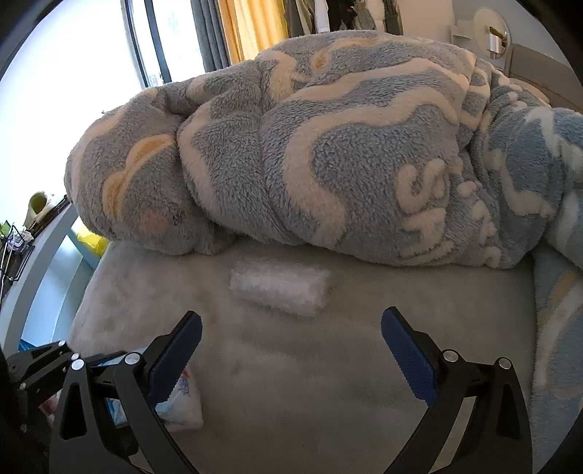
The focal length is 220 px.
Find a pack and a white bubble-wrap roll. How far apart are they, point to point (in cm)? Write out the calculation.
Pack: pixel (182, 401), depth ≈ 9.4 cm
White bubble-wrap roll: pixel (278, 287), depth ≈ 13.8 cm
Offset in the image plane ≈ 8.3 cm
Depth offset = 13.8 - 9.4 = 4.4 cm
Straight-line distance = √(offset in the image plane² + depth offset²) = √(8.3² + 4.4²) = 9.4 cm
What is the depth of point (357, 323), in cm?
14.1
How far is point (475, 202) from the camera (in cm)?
13.4
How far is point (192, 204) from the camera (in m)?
0.162
